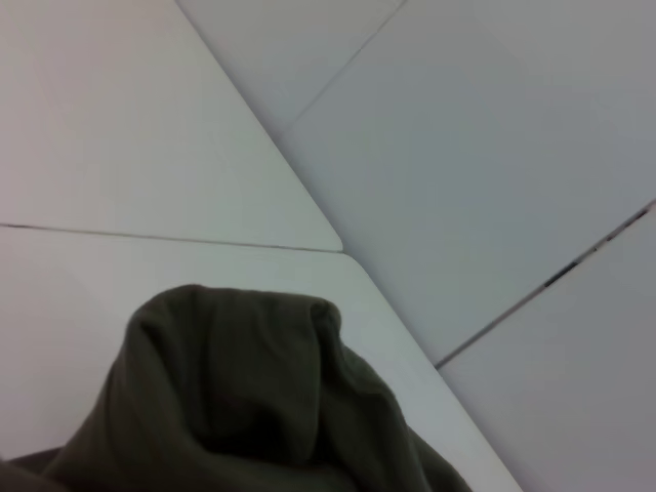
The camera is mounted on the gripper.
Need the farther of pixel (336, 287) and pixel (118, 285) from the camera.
That's pixel (336, 287).
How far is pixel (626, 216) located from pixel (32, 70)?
They're about 0.597 m apart.
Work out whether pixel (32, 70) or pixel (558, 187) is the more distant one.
That would be pixel (558, 187).
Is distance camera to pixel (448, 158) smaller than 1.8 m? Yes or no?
Yes.
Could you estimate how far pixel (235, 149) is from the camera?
Somewhere near 0.764 m.
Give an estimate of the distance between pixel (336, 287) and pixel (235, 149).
roughly 0.215 m
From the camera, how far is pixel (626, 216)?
Roughly 0.664 m.
